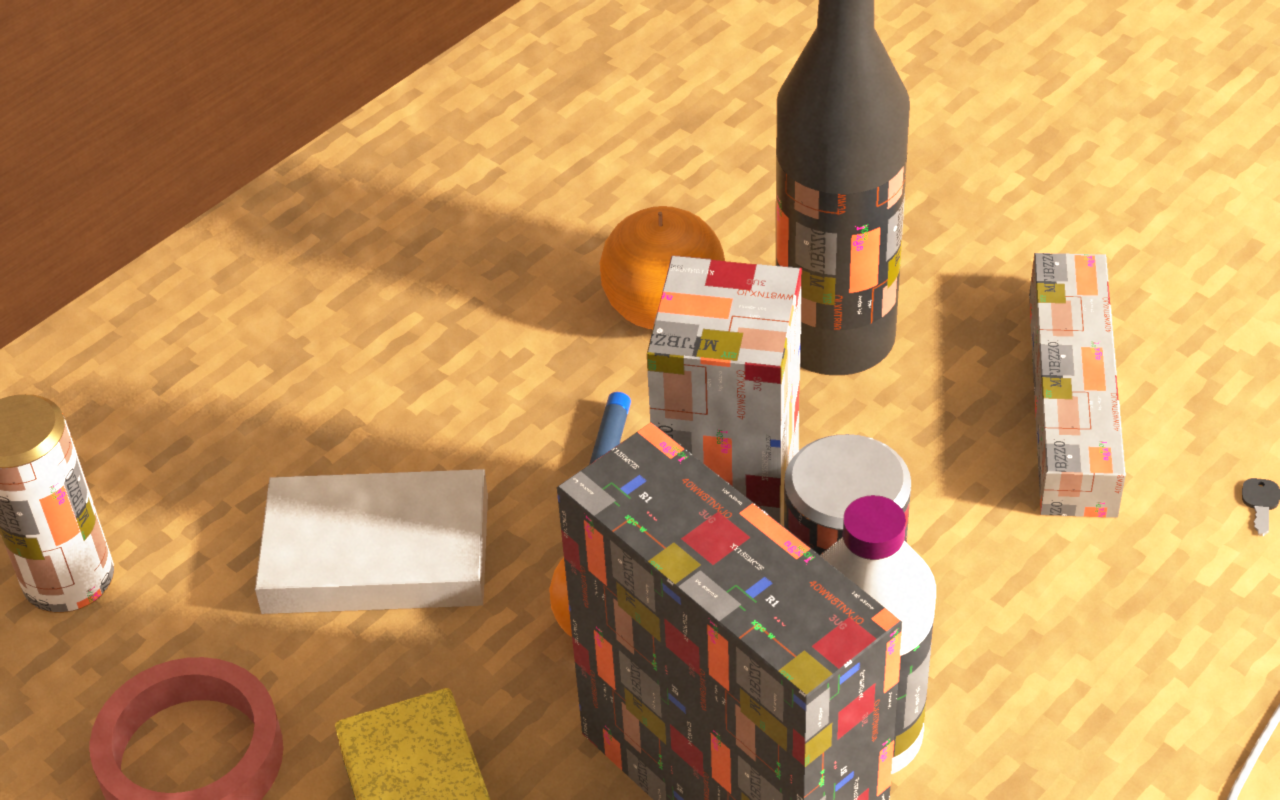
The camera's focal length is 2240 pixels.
How far apart, point to point, are the can at 48,509 and the key at 1261,501? A rough figure will do.
Answer:
2 feet
Give an estimate of the distance between point 45,374 and the box at 1075,387. A rough figure will do.
Answer:
2 feet
the can at 48,509 further than 6 feet from cam
True or false?
Answer:
False
Is the key at 1261,501 nearer than 7 feet to the camera or not? True or false?
Answer:
True
In this photo, does the box at 1075,387 lie less than 5.6 feet from the point the shot was taken from? True or false?
Answer:
True
